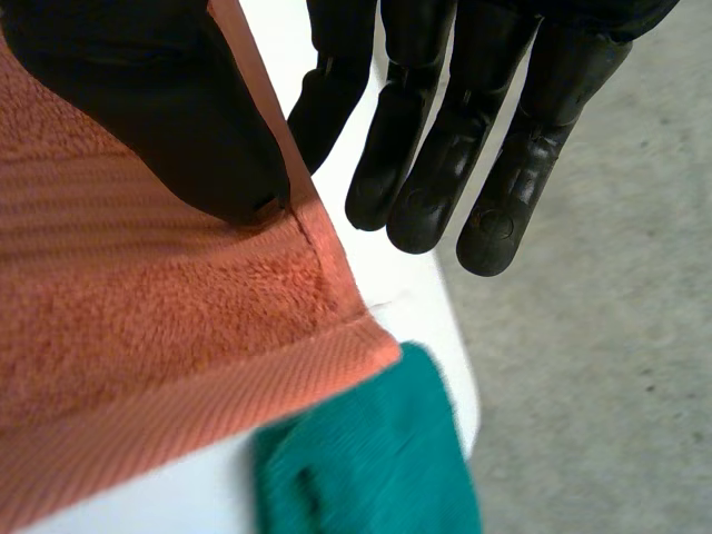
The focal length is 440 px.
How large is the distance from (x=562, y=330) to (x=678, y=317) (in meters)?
0.123

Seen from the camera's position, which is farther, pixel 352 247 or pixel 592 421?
pixel 592 421

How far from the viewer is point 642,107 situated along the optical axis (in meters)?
0.465

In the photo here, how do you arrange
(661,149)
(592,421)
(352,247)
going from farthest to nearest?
(592,421), (661,149), (352,247)

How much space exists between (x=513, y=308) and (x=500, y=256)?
0.492 metres

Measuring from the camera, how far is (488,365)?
23.90 inches

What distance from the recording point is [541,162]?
118 mm

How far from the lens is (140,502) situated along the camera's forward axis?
173 millimetres

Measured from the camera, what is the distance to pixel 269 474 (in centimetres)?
19.0

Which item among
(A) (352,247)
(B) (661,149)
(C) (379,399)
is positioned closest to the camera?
(C) (379,399)

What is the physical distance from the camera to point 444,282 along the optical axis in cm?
60.5

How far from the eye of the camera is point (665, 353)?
0.511 meters

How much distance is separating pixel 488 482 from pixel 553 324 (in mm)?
271

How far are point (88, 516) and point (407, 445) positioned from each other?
0.581 feet

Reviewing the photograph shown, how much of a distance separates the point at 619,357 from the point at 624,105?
0.972 feet

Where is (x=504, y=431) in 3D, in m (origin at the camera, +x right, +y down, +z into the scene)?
(0.217, 0.239, 0.620)

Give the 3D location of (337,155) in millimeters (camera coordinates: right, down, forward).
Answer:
(-13, -99, 404)

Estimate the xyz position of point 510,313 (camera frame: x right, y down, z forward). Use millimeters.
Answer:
(209, 66, 578)

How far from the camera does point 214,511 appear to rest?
7.91 inches

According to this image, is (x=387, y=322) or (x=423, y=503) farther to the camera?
(x=387, y=322)

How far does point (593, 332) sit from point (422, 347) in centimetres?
30.6

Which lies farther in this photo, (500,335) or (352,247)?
(500,335)

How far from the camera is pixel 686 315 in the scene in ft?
1.619
